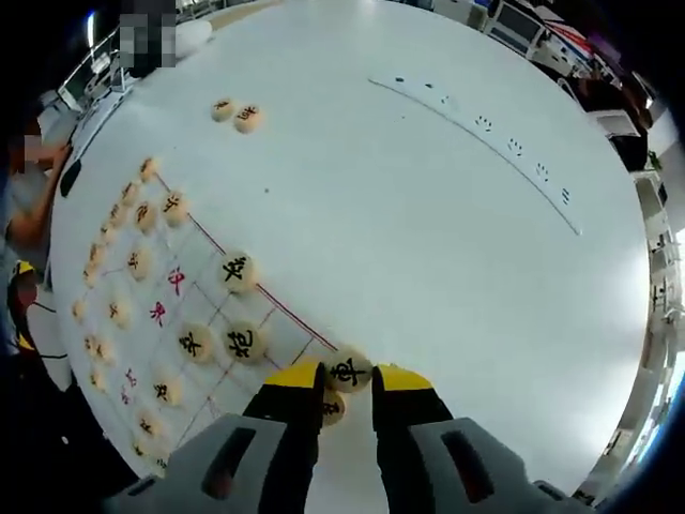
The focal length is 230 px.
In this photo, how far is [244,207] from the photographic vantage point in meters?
0.151

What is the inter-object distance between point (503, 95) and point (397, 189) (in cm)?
26.7

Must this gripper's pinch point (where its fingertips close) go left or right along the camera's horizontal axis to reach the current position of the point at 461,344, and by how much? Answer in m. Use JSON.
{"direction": "right", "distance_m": 0.065}

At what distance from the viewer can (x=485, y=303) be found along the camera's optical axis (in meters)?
0.136

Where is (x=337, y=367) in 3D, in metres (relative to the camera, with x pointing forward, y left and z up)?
(0.110, 0.005, -0.058)

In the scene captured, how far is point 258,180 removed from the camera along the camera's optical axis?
15.6 centimetres

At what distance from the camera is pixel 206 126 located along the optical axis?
0.573ft

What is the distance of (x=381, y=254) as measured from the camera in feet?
0.470

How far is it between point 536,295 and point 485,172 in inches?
4.48

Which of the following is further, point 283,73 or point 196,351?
point 283,73

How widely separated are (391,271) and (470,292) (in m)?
0.059

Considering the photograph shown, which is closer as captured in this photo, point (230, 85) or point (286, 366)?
point (286, 366)

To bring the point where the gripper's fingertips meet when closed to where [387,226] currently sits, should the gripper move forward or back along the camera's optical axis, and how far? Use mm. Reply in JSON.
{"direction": "forward", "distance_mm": 20}

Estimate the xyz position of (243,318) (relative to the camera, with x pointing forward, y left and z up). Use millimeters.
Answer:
(132, 67, -39)

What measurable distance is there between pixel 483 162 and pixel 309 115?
0.535 feet

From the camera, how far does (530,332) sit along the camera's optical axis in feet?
0.424

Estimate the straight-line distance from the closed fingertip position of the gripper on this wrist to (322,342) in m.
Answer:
0.027

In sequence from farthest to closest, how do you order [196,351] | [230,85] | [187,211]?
[230,85] > [187,211] > [196,351]

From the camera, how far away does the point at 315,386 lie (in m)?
0.083

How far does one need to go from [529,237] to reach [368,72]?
24.1 centimetres

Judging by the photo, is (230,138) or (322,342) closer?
(322,342)

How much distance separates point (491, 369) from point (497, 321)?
1.41 inches

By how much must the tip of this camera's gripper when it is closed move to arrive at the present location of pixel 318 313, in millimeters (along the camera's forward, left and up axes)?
(7, 29, 22)

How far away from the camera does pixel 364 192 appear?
0.505ft

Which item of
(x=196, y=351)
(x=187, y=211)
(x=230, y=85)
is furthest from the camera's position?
(x=230, y=85)

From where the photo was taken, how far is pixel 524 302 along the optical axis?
5.32 inches

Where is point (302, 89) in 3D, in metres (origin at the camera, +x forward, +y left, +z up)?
(0.185, 0.047, 0.177)
